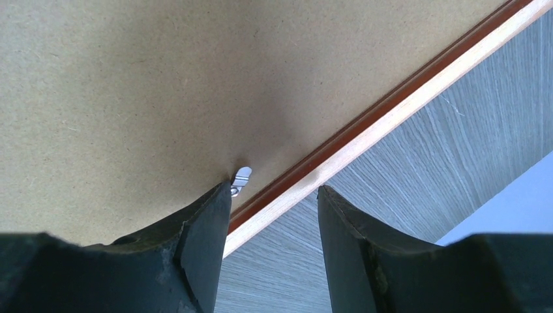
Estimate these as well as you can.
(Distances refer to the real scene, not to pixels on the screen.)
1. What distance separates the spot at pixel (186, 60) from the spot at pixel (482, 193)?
33.3cm
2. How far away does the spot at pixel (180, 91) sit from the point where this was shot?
11.9cm
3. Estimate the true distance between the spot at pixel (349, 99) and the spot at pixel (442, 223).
23.6cm
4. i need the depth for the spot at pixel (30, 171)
11.5cm
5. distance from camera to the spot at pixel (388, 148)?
20.0cm
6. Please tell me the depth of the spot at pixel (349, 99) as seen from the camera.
15.7cm
